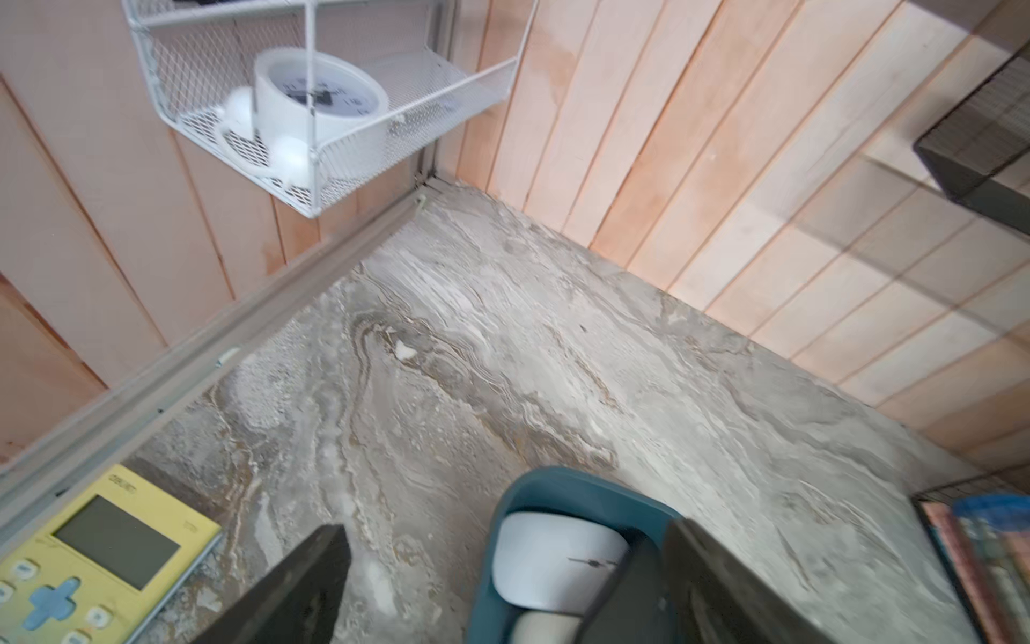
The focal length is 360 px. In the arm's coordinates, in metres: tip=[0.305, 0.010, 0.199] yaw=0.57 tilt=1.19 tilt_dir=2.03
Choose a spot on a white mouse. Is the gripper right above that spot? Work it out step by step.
White mouse: pixel (556, 555)
Where the gripper would land: (423, 609)
Error right in the picture ≈ 0.086 m
Error up in the picture ≈ 0.029 m
Picture right, in the arm's axes = (cos(yaw), sin(yaw)) = (cos(0.57), sin(0.57)) = (0.842, 0.540)
Picture up, in the arm's axes = (-sin(yaw), cos(yaw)) = (-0.540, 0.842)
Move = error right * picture right + error up * picture up = 0.086 * (0.842, 0.540) + 0.029 * (-0.540, 0.842) = (0.057, 0.071) m
New position = tip + move = (0.305, 0.010) + (0.057, 0.071) = (0.362, 0.081) m
Distance to move = sqrt(0.057^2 + 0.071^2) = 0.091 m
Lined up (within 0.02 m)? 0.091 >= 0.02, so no
